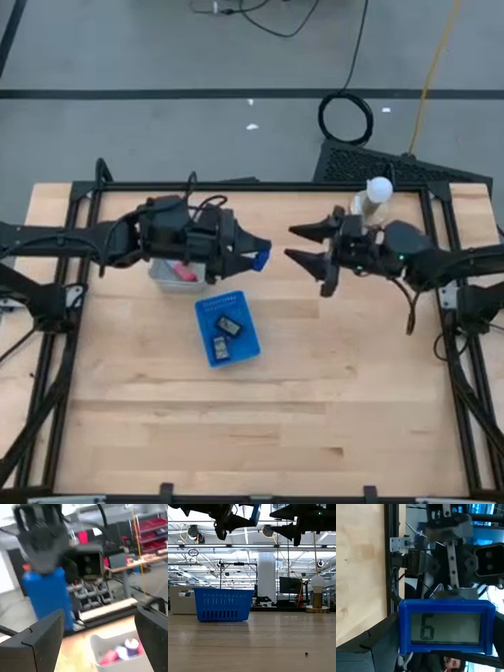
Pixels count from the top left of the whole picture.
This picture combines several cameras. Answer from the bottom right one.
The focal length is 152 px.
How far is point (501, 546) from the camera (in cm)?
21.7
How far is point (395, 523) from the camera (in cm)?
56.1
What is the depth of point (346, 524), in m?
0.365
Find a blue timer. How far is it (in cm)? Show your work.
Location: (446, 626)
Endpoints: (399, 626), (493, 627)
Span in pixels = sqrt((493 - 399)^2 + (627 - 626)^2) = 94 px
True span: about 5.8 cm
Depth = focal length * true span / span in pixels = 152 * 5.8 / 94 = 9.4 cm
